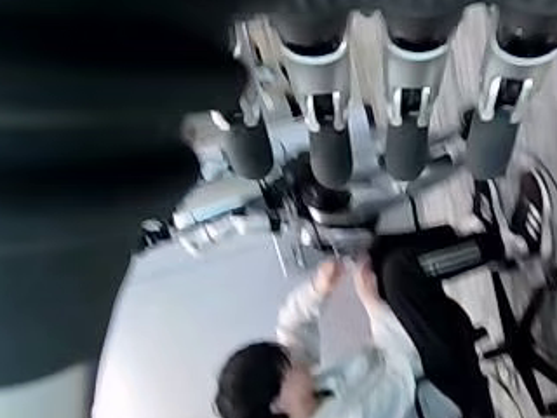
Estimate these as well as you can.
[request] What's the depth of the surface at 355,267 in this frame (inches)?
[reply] 54.2 inches
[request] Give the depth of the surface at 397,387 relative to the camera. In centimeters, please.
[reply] 120.4 centimeters
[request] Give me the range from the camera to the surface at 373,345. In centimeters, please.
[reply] 130.5 centimeters
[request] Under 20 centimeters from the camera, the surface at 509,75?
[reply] yep
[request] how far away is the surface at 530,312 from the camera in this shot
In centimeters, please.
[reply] 135.0 centimeters
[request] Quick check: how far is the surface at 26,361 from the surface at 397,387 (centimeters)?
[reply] 123.4 centimeters
